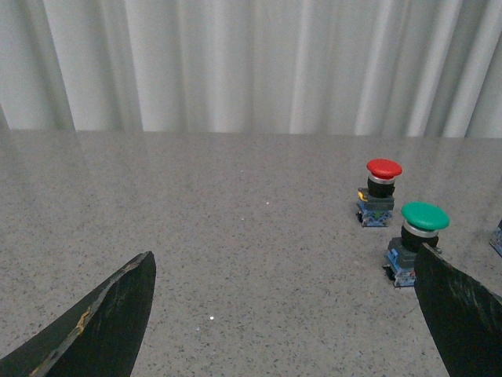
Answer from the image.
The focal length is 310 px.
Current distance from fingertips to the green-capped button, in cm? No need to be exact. 23
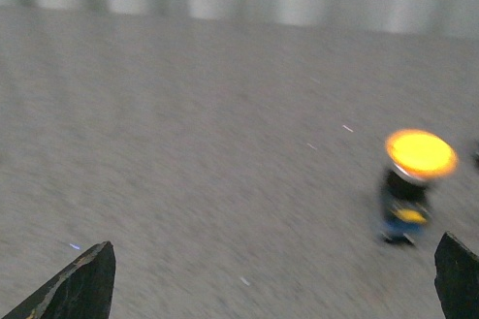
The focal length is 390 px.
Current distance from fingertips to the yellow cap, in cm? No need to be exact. 18
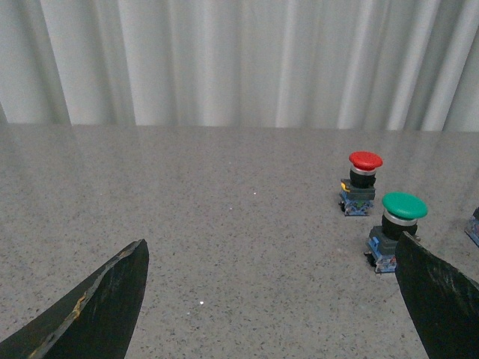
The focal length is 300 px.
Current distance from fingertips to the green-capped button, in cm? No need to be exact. 23
